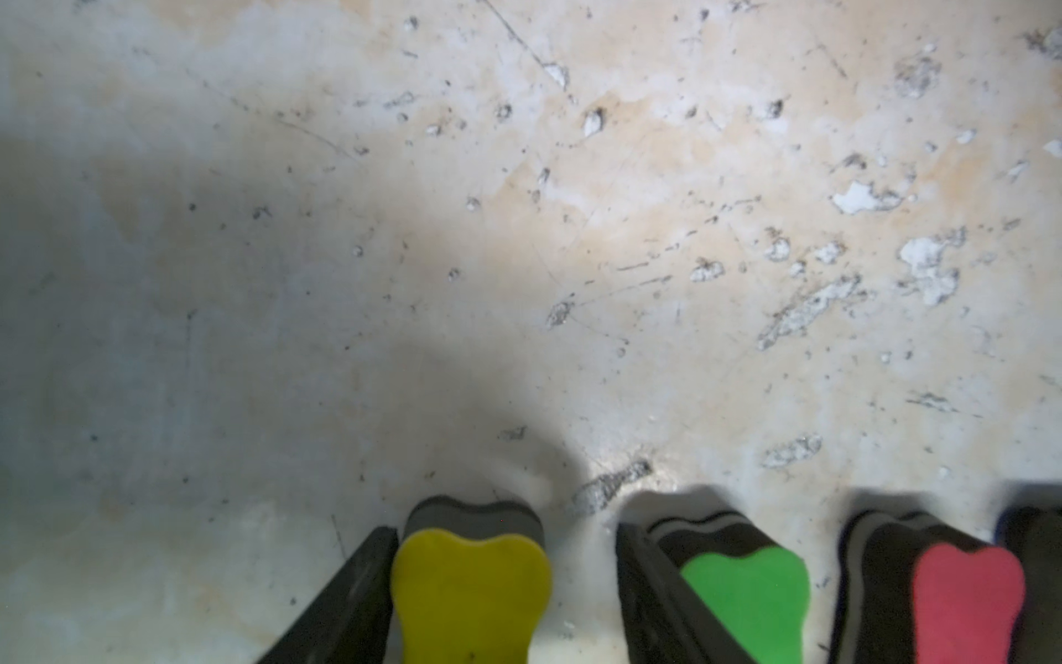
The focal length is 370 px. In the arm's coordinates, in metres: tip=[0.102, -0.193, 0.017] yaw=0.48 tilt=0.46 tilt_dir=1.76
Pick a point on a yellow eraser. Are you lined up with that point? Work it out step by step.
Yellow eraser: at (471, 587)
Where the gripper would land: (514, 543)
Offset right in the picture ≈ -0.011 m
Offset up in the picture ≈ -0.002 m
Picture right, in the arm's axes = (cos(yaw), sin(yaw)) = (cos(0.48), sin(0.48)) = (0.887, 0.462)
Picture up, in the arm's axes = (-sin(yaw), cos(yaw)) = (-0.462, 0.887)
Move = offset right · picture right + offset up · picture up = -0.011 · (0.887, 0.462) + (-0.002) · (-0.462, 0.887) = (-0.009, -0.007) m
Target = tip + move = (0.102, -0.193) + (-0.009, -0.007) = (0.093, -0.200) m
Distance to move = √((-0.009)² + (-0.007)²) = 0.011 m
Lined up (within 0.02 m)? 0.011 < 0.02, so yes
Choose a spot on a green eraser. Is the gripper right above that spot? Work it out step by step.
Green eraser: at (748, 593)
Where the gripper would land: (514, 543)
Offset right in the picture ≈ 0.060 m
Offset up in the picture ≈ -0.012 m
Picture right, in the arm's axes = (cos(yaw), sin(yaw)) = (cos(0.48), sin(0.48)) = (0.887, 0.462)
Picture up, in the arm's axes = (-sin(yaw), cos(yaw)) = (-0.462, 0.887)
Move = offset right · picture right + offset up · picture up = 0.060 · (0.887, 0.462) + (-0.012) · (-0.462, 0.887) = (0.059, 0.017) m
Target = tip + move = (0.102, -0.193) + (0.059, 0.017) = (0.161, -0.176) m
Distance to move = √(0.059² + 0.017²) = 0.061 m
Lined up (within 0.02 m)? 0.061 ≥ 0.02, so no
